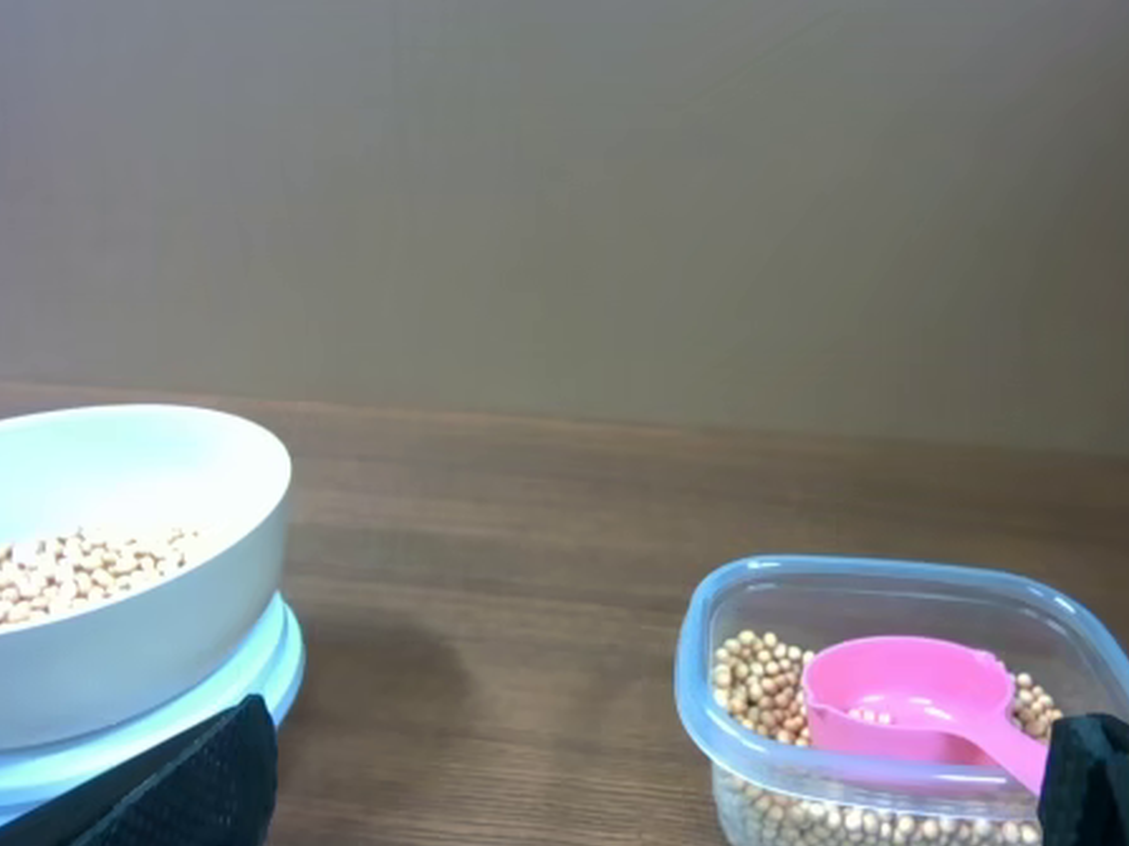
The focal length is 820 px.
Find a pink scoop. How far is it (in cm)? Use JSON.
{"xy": [910, 695], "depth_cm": 32.2}
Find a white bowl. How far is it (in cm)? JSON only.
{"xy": [130, 465], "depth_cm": 36.7}
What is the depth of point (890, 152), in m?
0.544
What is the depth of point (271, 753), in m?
0.094
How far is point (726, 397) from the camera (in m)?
0.625
